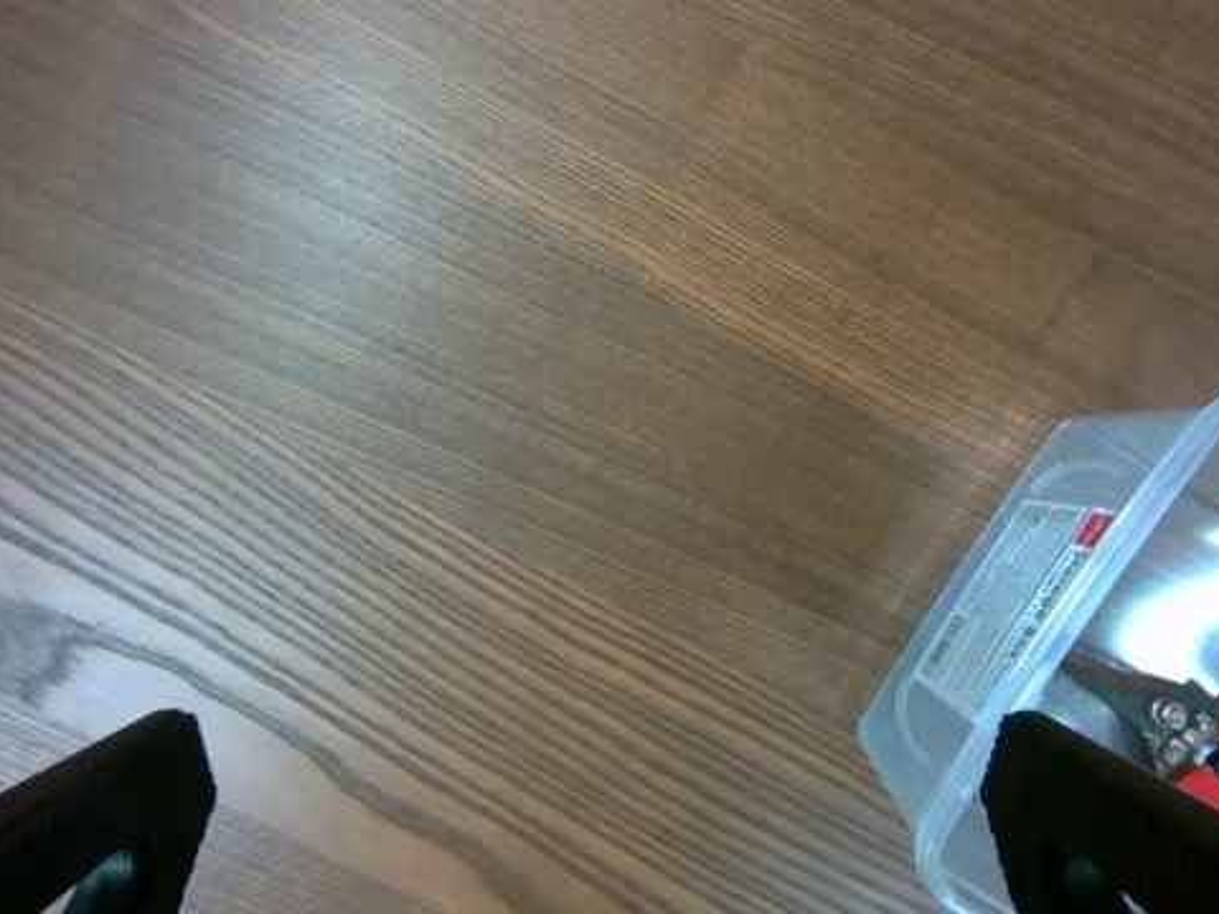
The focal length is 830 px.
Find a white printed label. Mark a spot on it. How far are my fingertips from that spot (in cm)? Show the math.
Where the fingertips would meet: pixel (597, 751), depth: about 9.5 cm
White printed label: pixel (1042, 549), depth: about 27.9 cm
Ahead = object depth - fingertip depth = 27.9 - 9.5 = 18.4 cm
Right of the fingertips: about 15.0 cm
Down from the fingertips: about -0.3 cm
Distance = sqrt(ahead^2 + right^2 + down^2) = sqrt(18.4^2 + 15.0^2 + (-0.3)^2) = 23.7 cm
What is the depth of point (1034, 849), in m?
0.09
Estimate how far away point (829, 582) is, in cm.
33.9
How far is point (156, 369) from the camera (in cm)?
33.0
